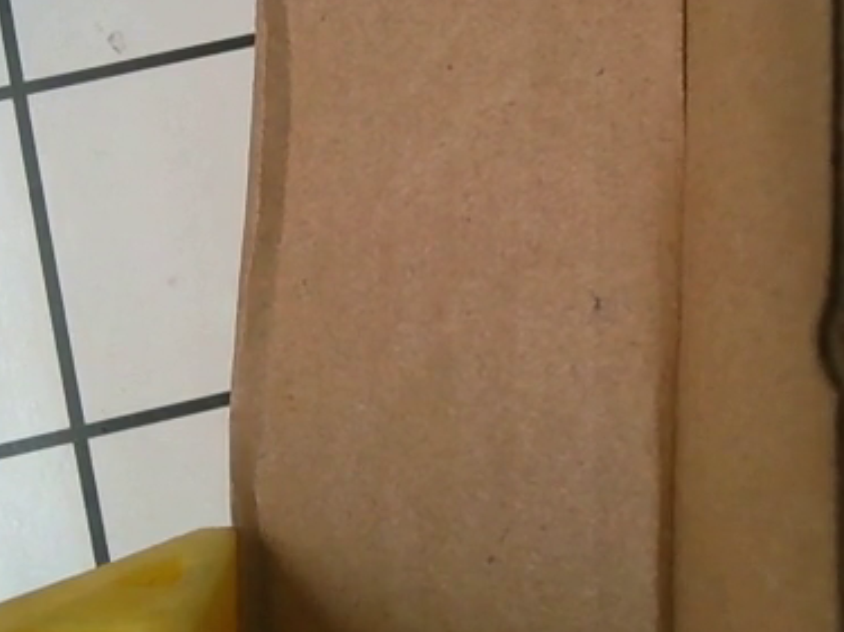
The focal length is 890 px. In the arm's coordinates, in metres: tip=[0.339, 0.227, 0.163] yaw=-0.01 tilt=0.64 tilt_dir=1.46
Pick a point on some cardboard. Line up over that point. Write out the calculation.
Cardboard: at (548, 491)
Spot straight below the gripper: (453, 575)
Gap right in the image ≈ 0.007 m
Gap up in the image ≈ 0.010 m
Image right, in the arm's axes = (cos(yaw), sin(yaw)) = (cos(-0.01), sin(-0.01)) = (1.000, -0.010)
Image up, in the arm's axes = (-sin(yaw), cos(yaw)) = (0.010, 1.000)
Move = gap right · image right + gap up · image up = 0.007 · (1.000, -0.010) + 0.010 · (0.010, 1.000) = (0.007, 0.010) m
New position = tip + move = (0.339, 0.227) + (0.007, 0.010) = (0.346, 0.237) m
Distance to move = √(0.007² + 0.010²) = 0.012 m
Lined up already (within 0.02 m)? 0.012 < 0.02, so yes
